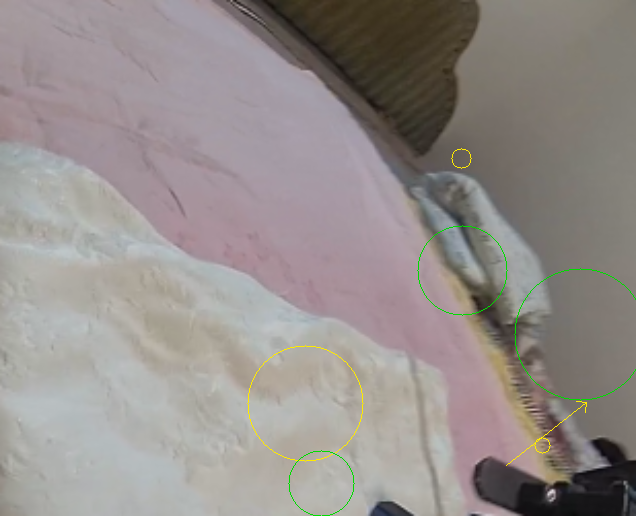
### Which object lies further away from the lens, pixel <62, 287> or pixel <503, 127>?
pixel <503, 127>

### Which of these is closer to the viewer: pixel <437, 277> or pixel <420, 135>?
pixel <437, 277>

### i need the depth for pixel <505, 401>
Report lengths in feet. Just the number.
2.3

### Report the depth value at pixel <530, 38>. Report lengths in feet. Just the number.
7.4

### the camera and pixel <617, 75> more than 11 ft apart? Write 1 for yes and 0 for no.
0

